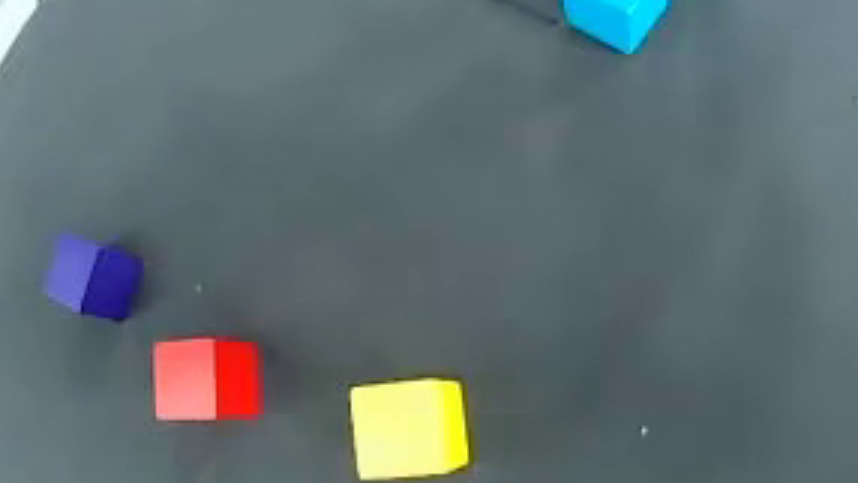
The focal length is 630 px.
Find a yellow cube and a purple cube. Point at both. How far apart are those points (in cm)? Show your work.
Yellow cube: pixel (409, 430), depth ≈ 19.2 cm
Purple cube: pixel (88, 274), depth ≈ 24.2 cm
Difference in the image plane ≈ 15.0 cm
Depth difference = 24.2 - 19.2 = 5.0 cm
Straight-line distance = √(difference in the image plane² + depth difference²) = √(15.0² + 5.0²) = 15.8 cm
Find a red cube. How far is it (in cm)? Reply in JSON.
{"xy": [208, 379], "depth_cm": 21.6}
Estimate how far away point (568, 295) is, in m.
0.216
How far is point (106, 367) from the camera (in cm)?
26.7
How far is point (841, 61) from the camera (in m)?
0.200
